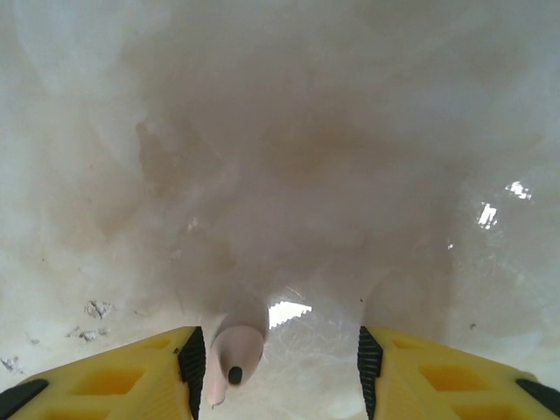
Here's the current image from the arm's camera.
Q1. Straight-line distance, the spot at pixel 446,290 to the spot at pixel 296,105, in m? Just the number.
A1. 0.060

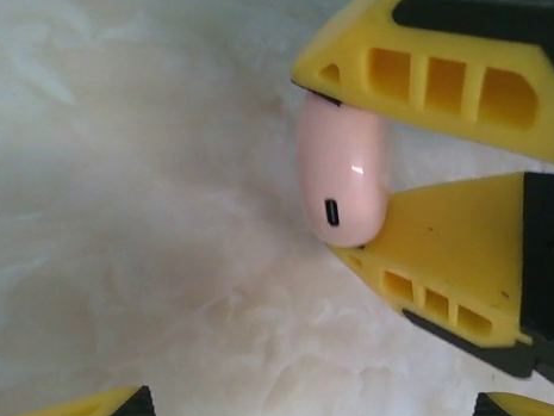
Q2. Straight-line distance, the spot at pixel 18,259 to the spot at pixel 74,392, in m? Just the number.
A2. 0.037

